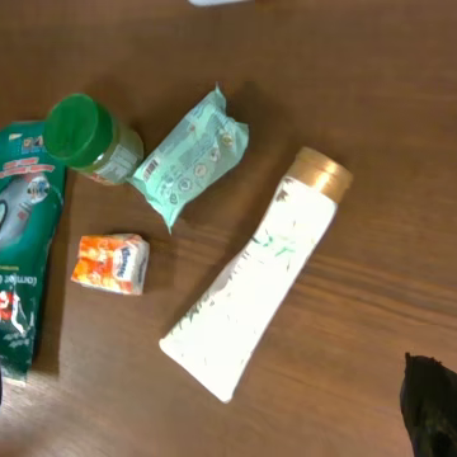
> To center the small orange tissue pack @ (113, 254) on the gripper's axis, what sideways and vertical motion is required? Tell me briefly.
It's 7.7 cm left and 12.0 cm down.
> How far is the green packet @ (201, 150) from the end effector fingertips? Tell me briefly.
Around 30.4 cm, I'd say.
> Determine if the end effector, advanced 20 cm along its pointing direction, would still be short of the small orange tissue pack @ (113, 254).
Yes
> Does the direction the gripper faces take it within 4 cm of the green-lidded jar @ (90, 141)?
No
